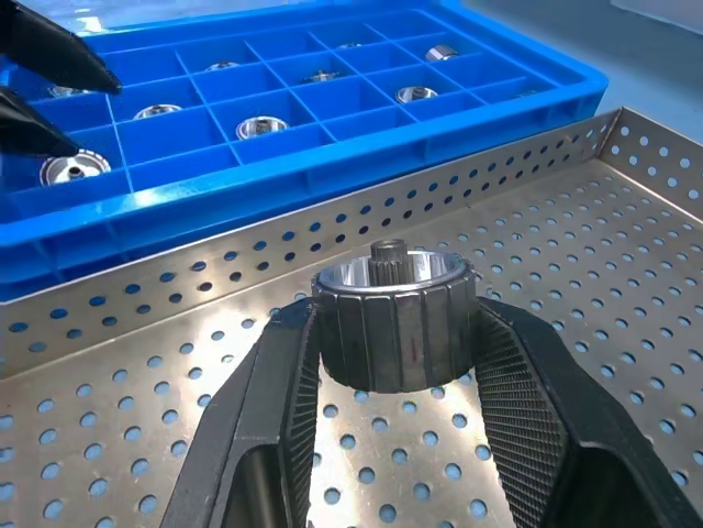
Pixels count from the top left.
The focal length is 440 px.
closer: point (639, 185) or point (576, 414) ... point (576, 414)
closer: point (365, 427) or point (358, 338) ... point (358, 338)
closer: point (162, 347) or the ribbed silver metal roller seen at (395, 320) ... the ribbed silver metal roller seen at (395, 320)
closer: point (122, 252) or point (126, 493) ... point (126, 493)
